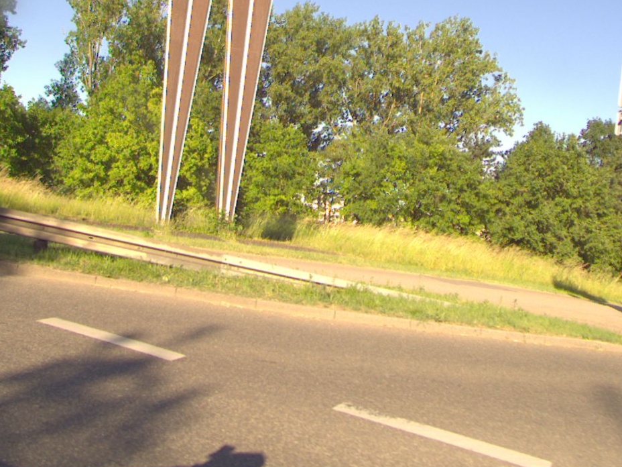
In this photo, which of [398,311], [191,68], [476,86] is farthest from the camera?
[476,86]

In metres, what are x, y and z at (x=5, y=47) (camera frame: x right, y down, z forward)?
(-32.33, -18.86, 68.05)

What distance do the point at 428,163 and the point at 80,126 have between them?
102ft

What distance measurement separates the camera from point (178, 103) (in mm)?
21114

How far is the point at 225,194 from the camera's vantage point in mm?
21316

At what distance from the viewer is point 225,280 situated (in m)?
9.16

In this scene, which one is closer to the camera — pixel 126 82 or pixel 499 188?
pixel 126 82

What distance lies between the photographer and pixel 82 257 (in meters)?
9.39

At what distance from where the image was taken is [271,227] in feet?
92.9

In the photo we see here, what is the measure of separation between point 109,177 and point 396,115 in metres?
34.9

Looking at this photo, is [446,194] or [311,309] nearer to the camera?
[311,309]

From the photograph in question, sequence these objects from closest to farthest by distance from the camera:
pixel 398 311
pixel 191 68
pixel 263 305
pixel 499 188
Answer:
pixel 263 305 < pixel 398 311 < pixel 191 68 < pixel 499 188

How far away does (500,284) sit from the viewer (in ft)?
61.2

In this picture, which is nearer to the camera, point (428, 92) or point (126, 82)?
point (126, 82)

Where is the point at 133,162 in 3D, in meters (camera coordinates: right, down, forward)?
(-13.78, -5.29, 50.72)

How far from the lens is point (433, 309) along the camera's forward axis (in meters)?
9.46

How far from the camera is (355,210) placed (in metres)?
59.4

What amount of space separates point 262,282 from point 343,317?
1.59 metres

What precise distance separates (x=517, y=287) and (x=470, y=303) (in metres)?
8.08

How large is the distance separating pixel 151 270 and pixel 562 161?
5732cm

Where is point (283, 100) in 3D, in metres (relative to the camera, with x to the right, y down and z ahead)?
(-3.25, -14.77, 75.96)

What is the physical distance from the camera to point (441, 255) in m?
19.6

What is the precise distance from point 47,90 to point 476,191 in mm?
49594
